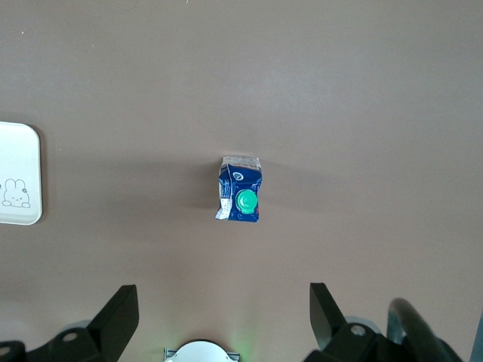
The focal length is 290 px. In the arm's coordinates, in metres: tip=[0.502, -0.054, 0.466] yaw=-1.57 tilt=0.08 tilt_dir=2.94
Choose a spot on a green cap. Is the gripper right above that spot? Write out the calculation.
Green cap: at (247, 200)
Going straight down, the gripper lands at: (237, 186)
Gap right in the picture ≈ 0.014 m
Gap up in the picture ≈ -0.019 m
Picture right, in the arm's axes = (cos(yaw), sin(yaw)) = (cos(-1.57), sin(-1.57)) = (0.001, -1.000)
Picture up, in the arm's axes = (-sin(yaw), cos(yaw)) = (1.000, 0.001)
Move = gap right · picture right + gap up · picture up = 0.014 · (0.001, -1.000) + (-0.019) · (1.000, 0.001) = (-0.019, -0.014) m
New position = tip + move = (0.502, -0.054) + (-0.019, -0.014) = (0.483, -0.068) m
Length of the move = √((-0.019)² + (-0.014)²) = 0.024 m
Lined up (within 0.02 m)? 0.024 ≥ 0.02, so no
